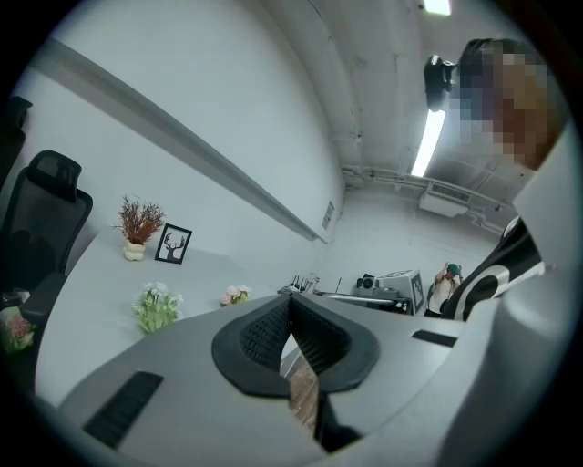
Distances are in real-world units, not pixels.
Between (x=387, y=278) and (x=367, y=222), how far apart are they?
10.649ft

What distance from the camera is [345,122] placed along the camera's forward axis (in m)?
1.670

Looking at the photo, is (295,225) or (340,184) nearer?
(295,225)

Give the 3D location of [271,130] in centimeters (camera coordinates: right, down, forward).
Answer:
(-15.1, -88.9, 108.2)

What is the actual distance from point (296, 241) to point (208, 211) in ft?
4.945

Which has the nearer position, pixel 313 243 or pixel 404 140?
pixel 404 140

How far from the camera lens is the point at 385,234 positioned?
8.702 feet

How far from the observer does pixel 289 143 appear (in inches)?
51.34

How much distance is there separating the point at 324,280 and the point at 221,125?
3.208 metres

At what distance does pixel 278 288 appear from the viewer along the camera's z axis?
7.175 feet

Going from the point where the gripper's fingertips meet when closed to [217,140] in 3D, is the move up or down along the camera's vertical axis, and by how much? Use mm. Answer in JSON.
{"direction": "up", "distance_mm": 645}

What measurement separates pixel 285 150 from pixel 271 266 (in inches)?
57.84

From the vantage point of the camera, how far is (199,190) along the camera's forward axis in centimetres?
89.2

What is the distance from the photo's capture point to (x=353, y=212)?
3160mm

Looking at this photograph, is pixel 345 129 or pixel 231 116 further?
pixel 345 129

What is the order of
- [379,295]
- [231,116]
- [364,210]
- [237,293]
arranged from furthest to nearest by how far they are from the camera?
[364,210]
[231,116]
[237,293]
[379,295]

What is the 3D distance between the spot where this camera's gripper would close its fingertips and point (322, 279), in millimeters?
3224

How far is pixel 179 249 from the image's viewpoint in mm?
628

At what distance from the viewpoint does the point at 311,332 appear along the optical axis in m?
0.077

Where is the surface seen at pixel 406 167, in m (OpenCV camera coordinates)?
(2.173, -1.138, 1.938)

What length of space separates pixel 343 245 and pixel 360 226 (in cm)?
59.3

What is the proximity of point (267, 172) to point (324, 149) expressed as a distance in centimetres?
128.3

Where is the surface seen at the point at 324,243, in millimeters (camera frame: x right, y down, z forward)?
(842, 346, 3129)

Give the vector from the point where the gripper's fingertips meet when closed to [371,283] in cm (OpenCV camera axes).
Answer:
(12.5, 3.4, 8.4)

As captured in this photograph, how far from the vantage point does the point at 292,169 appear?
146.5 centimetres

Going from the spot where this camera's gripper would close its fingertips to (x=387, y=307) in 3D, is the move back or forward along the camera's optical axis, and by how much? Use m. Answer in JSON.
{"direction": "forward", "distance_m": 0.025}

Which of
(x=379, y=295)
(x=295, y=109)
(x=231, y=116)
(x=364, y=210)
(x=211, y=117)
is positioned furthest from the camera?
(x=364, y=210)
